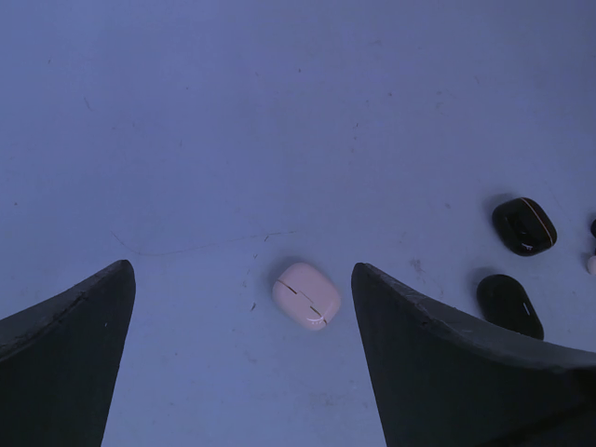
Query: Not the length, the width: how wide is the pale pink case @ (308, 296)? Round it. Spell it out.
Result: Five centimetres
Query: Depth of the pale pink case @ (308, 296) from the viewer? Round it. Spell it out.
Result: Thirty-two centimetres
